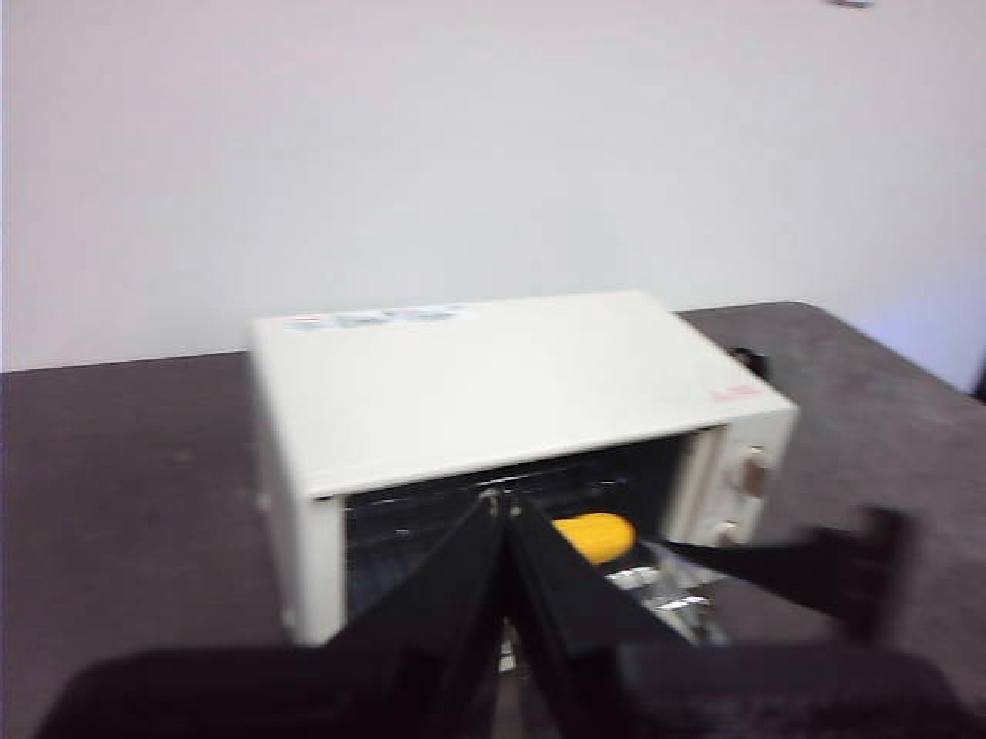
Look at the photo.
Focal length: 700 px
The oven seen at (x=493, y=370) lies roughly 0.385m from the fingertips.
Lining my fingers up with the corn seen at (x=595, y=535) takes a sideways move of 0.067m to the right.
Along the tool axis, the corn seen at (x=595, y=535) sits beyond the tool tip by 0.342m.
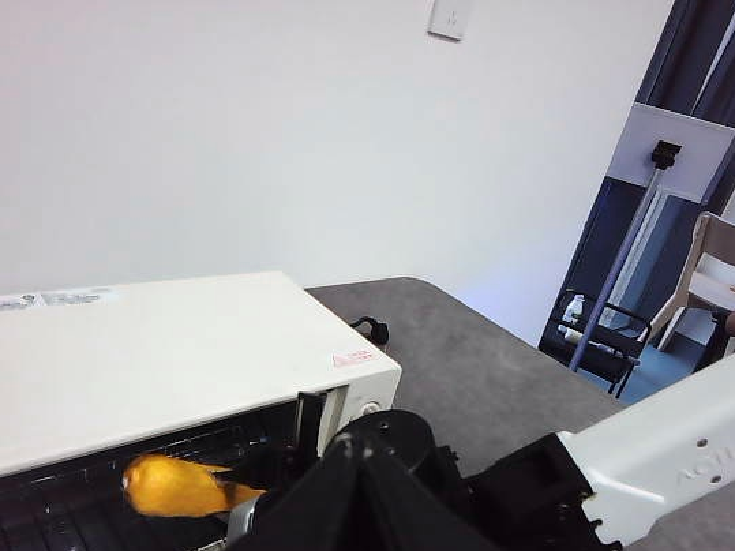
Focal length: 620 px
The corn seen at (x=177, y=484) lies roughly 0.326m from the fingertips.
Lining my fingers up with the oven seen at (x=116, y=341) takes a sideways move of 0.190m to the left.
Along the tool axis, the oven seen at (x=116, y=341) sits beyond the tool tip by 0.345m.
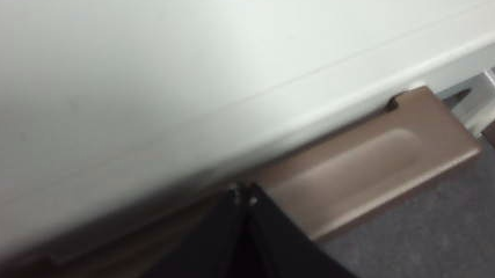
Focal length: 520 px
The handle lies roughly 0.048m from the fingertips.
